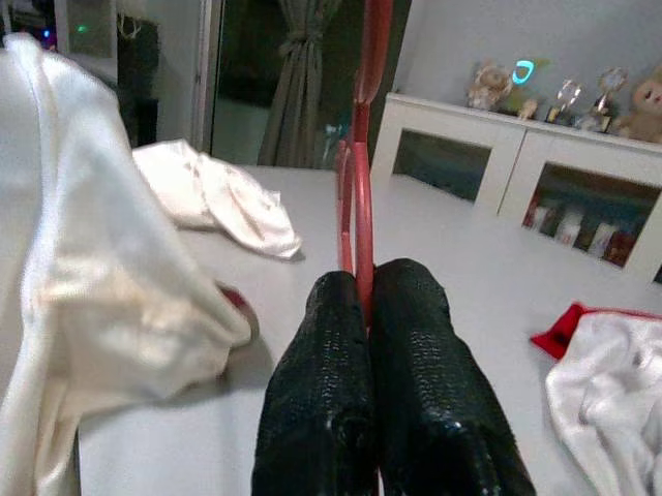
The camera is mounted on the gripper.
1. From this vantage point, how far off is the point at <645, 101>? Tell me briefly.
Somewhere near 113.2 cm.
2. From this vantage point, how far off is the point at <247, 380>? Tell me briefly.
Somewhere near 25.8 cm.
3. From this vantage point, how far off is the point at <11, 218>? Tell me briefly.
Somewhere near 17.4 cm.
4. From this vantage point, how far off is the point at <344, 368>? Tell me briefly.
Somewhere near 6.1 cm.
